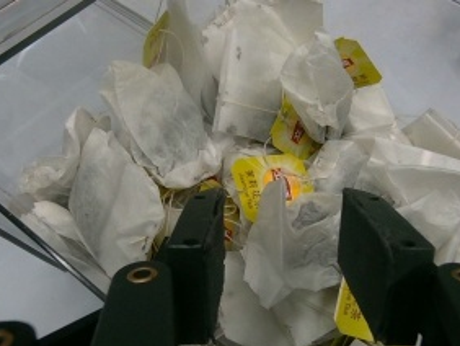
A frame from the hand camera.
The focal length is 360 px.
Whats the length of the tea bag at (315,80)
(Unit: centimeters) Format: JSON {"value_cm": 3.7}
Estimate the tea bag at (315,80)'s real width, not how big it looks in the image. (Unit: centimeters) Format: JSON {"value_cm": 2.3}
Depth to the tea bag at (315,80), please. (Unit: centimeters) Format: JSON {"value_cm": 12.7}
